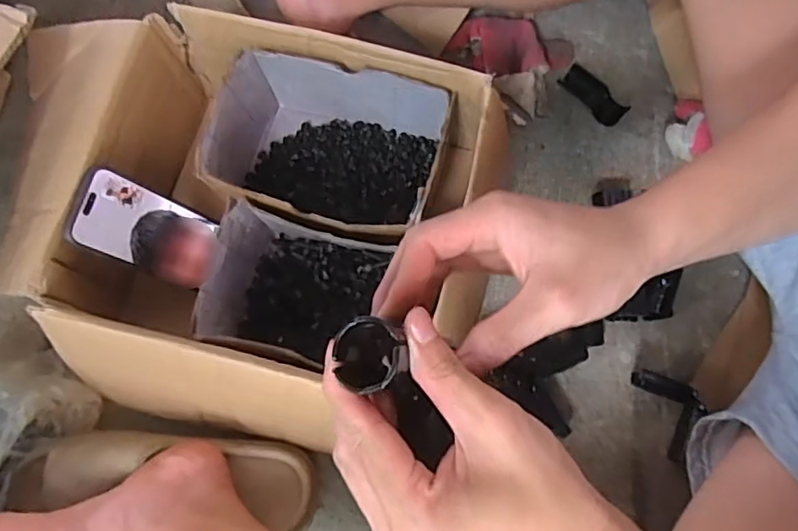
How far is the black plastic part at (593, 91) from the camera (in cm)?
66.1
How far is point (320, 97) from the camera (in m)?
0.522
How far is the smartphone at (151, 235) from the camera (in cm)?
52.6
